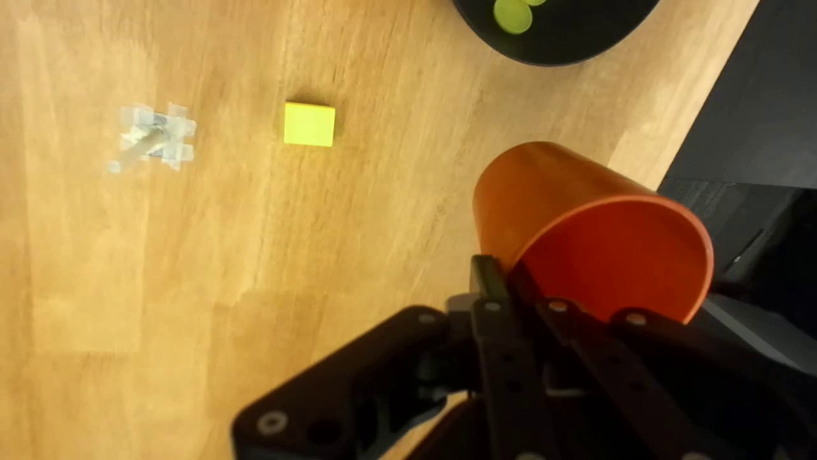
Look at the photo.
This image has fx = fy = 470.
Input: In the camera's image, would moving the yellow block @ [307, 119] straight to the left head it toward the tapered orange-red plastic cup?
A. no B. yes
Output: A. no
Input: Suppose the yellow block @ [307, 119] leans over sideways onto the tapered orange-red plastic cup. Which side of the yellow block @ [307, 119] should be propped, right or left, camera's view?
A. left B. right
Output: B. right
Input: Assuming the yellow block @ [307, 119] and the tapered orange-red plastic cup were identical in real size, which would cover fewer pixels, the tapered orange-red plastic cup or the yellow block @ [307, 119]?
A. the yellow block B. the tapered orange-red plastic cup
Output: A. the yellow block
